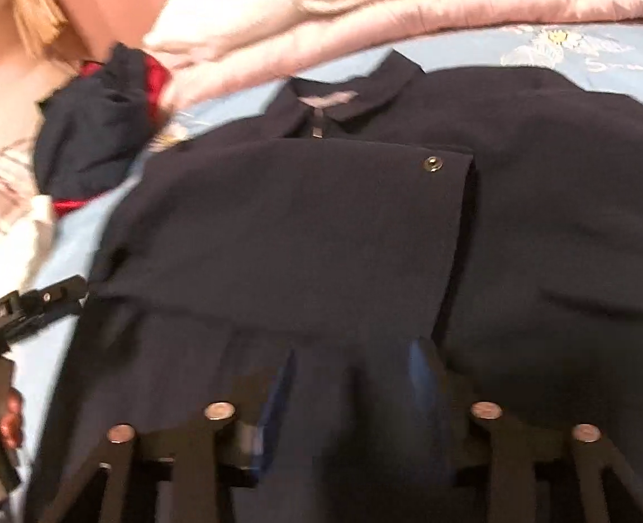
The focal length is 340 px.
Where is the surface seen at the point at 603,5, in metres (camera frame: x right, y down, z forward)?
(0.415, -0.392, 0.282)

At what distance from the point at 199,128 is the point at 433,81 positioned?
0.39 m

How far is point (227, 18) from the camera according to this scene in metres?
0.48

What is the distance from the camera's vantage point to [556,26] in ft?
1.13

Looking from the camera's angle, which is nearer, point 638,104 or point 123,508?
point 123,508

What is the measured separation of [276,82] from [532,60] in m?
0.40

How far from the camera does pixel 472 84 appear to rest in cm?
28.9

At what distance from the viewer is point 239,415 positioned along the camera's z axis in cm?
8.2

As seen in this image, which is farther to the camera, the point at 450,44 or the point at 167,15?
the point at 167,15

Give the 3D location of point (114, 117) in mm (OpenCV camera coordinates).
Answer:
(-378, -251, 505)

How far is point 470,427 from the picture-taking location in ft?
0.24

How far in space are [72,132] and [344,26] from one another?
1.798 feet

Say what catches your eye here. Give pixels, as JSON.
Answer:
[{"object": "metal snap", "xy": [433, 164]}, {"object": "large navy collared garment", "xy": [553, 221]}]

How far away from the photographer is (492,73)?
28.8cm

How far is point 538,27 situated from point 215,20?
535 mm

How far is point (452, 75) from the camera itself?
0.31 m

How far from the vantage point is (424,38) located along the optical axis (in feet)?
1.44
